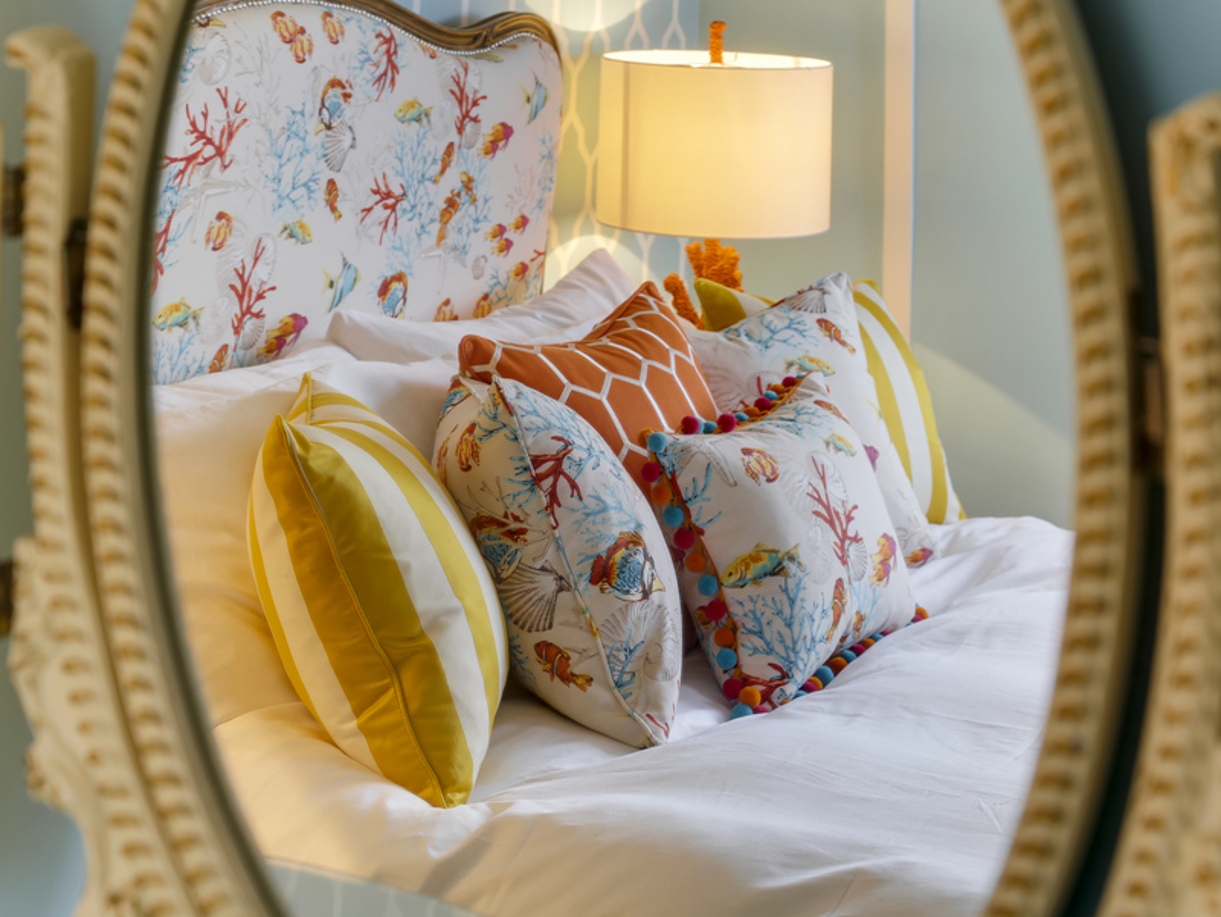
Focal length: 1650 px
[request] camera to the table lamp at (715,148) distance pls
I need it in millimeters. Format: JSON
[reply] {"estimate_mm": 2660}
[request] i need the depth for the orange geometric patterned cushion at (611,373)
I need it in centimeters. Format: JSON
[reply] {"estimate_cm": 195.7}
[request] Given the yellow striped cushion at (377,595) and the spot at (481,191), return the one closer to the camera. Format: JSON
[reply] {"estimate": "yellow striped cushion at (377,595)"}
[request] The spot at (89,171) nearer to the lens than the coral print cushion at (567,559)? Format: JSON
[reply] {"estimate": true}
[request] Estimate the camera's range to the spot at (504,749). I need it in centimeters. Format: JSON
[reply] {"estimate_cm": 170.3}
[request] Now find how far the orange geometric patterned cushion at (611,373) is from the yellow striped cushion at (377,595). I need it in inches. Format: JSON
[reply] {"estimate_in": 19.4}
